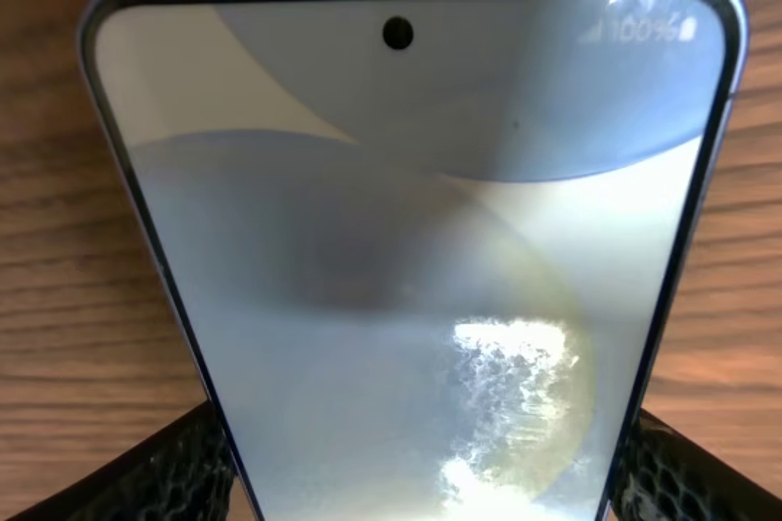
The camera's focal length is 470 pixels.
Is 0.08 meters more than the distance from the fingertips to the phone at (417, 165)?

Yep

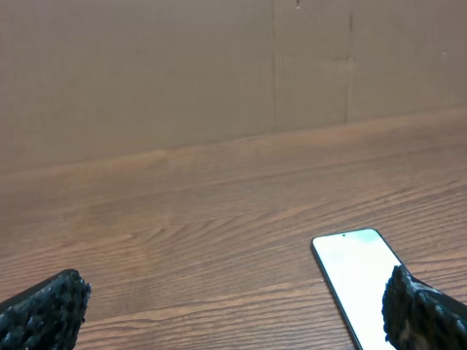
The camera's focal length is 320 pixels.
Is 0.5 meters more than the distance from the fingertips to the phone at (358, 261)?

Yep

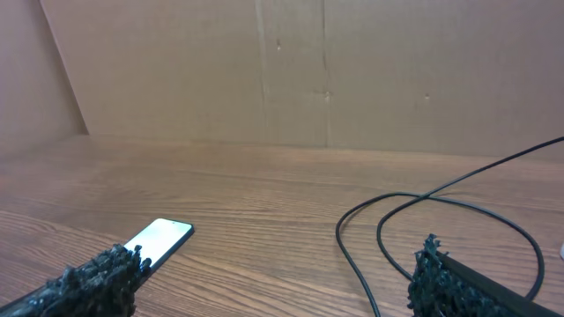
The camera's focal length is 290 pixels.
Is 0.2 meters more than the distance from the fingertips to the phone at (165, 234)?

Nope

